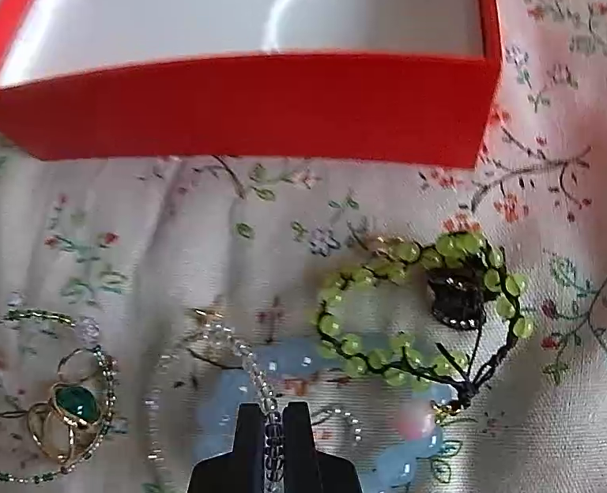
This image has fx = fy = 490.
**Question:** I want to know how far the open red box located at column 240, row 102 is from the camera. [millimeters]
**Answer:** 134 millimeters

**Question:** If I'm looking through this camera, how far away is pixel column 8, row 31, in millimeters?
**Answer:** 158 millimeters

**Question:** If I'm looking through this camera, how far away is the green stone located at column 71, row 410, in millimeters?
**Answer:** 154 millimeters

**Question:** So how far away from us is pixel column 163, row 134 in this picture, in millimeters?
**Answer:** 160 millimeters

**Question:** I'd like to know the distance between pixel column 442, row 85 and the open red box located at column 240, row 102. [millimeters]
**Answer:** 56 millimeters

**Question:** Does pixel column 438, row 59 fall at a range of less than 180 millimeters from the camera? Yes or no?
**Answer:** yes

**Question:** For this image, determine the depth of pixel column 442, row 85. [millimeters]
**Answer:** 112 millimeters

